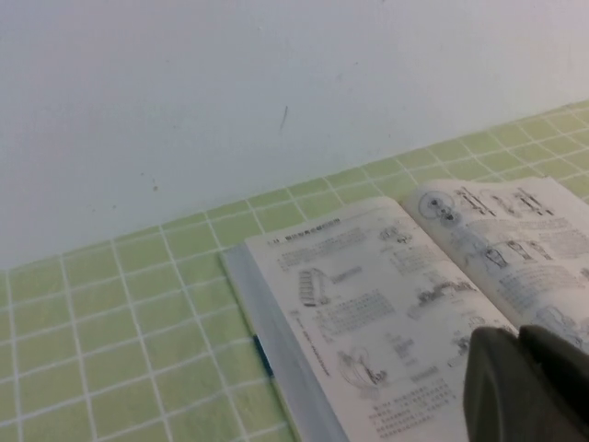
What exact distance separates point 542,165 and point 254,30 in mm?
425

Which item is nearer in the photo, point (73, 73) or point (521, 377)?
point (521, 377)

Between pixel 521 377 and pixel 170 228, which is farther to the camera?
pixel 170 228

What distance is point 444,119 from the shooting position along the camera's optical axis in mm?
716

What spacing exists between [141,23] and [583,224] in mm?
501

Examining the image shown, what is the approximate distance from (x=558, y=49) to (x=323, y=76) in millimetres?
356

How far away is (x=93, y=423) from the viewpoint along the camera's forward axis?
418 millimetres

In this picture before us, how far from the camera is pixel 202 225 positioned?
0.610 m

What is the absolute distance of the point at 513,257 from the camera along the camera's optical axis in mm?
536

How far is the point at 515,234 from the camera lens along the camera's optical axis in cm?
58.0

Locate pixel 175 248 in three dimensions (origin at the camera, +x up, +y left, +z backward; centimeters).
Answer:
(-2.0, 12.1, -58.0)

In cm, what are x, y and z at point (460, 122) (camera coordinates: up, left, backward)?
(13.9, -22.3, -73.5)

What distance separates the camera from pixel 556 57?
742 millimetres

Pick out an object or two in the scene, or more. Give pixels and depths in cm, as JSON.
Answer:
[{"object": "book", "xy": [368, 304], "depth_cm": 49.0}]

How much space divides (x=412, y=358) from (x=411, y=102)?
0.347 m

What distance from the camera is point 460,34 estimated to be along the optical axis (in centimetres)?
63.9

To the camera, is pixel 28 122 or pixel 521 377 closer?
pixel 521 377

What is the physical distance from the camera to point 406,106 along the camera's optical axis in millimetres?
670
